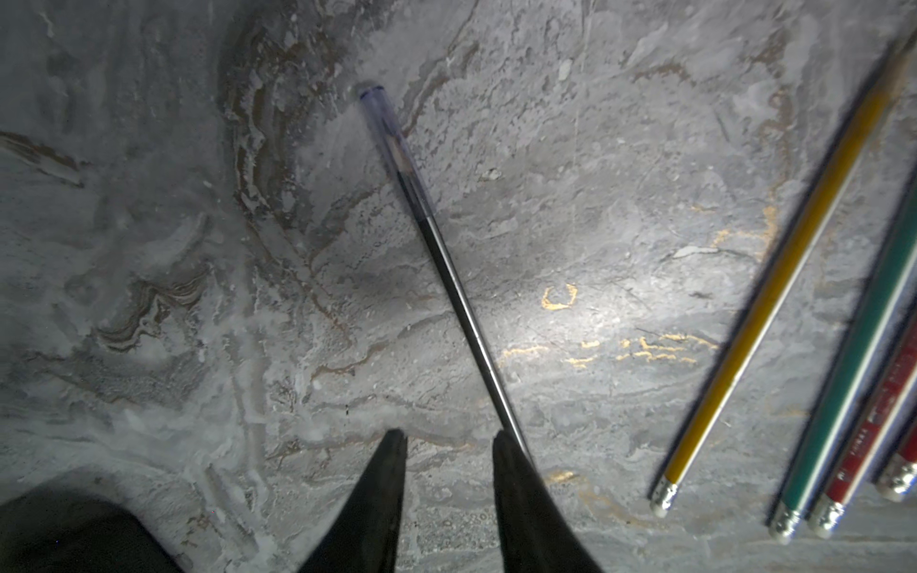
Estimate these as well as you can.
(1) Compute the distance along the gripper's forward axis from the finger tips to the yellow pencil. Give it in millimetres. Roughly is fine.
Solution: roughly 44 mm
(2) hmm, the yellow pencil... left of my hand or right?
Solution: right
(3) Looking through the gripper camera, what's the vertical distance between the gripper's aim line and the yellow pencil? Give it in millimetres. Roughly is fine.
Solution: 58 mm up
